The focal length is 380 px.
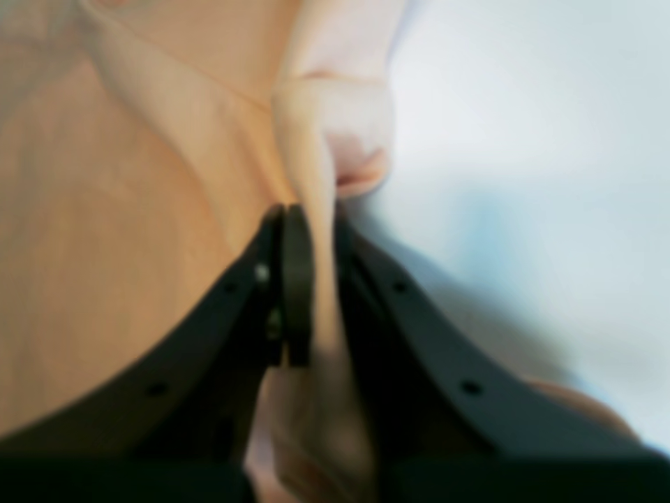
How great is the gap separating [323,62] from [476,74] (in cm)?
5.2

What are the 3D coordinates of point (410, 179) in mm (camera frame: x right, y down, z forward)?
(27, -26, 137)

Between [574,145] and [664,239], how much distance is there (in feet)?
0.12

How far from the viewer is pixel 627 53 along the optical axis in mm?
115

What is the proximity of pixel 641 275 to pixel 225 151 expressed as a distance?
0.14 meters

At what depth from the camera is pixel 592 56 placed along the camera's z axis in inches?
4.66

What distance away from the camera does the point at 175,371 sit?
0.198ft

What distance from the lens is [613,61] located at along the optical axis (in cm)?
11.7

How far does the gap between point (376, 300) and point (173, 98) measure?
116 mm

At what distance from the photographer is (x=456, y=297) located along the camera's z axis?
13.3 cm

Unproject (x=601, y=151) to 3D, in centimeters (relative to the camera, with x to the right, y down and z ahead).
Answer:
(7.9, -3.0, 11.8)

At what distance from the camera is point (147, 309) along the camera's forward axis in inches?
6.06

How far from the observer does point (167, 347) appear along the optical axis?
2.59 inches

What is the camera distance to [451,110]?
5.20 inches

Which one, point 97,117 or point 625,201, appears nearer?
point 625,201

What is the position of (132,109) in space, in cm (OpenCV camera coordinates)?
(-8.5, -6.0, 15.7)

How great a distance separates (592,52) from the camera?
118mm

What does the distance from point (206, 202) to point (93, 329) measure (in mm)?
77

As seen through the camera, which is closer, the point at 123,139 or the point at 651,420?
the point at 651,420

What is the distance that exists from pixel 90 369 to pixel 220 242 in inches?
3.33
